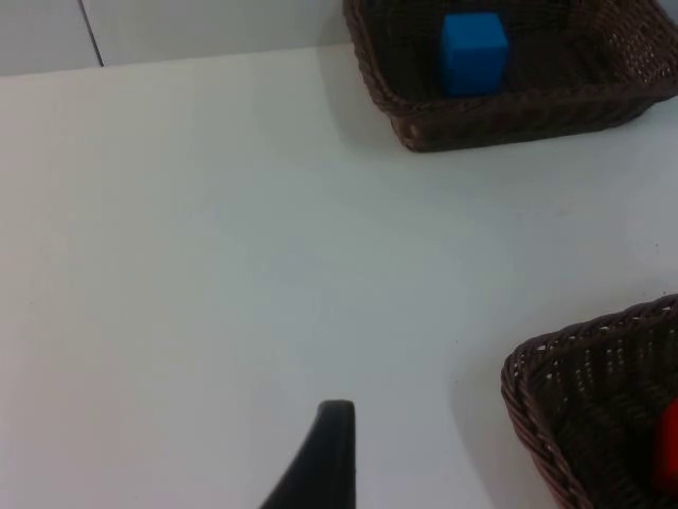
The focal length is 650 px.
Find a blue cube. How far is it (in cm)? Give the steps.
Location: (474, 45)
Edges: (440, 54), (506, 54)
Apparent size = 506 - 440 = 66 px
Real size ≈ 5.8 cm
Distance = focal length × real size / apparent size = 650 × 5.8 / 66 = 57.1 cm
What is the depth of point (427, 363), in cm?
46.8
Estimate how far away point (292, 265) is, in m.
0.517
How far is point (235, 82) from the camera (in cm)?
64.6
